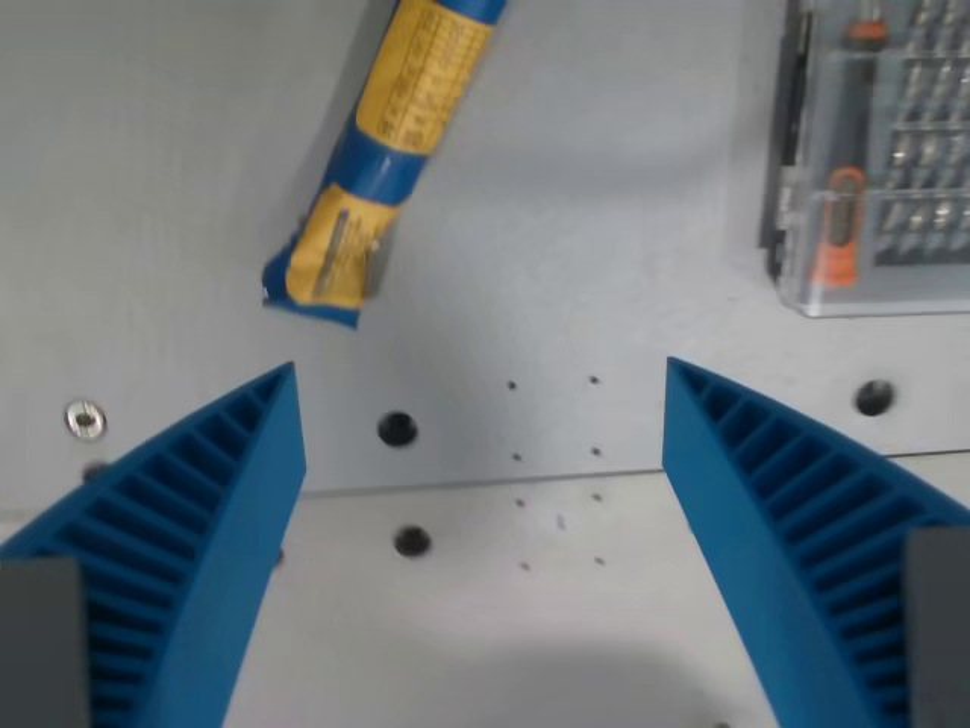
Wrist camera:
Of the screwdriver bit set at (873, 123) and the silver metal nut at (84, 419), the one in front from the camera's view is the screwdriver bit set.
